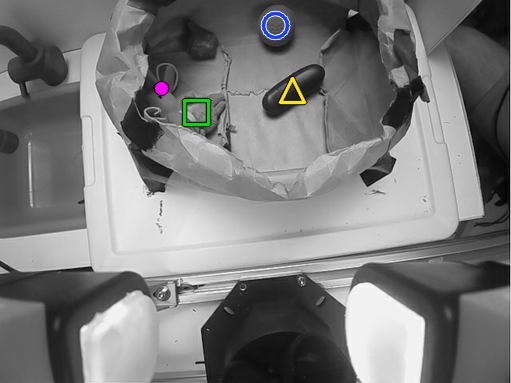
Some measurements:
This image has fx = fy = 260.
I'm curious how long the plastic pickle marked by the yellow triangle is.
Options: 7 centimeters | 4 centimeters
7 centimeters
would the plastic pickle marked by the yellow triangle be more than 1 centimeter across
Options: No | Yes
Yes
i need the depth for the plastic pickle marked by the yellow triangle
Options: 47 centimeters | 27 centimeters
27 centimeters
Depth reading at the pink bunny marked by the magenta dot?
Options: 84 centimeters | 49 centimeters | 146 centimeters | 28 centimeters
28 centimeters
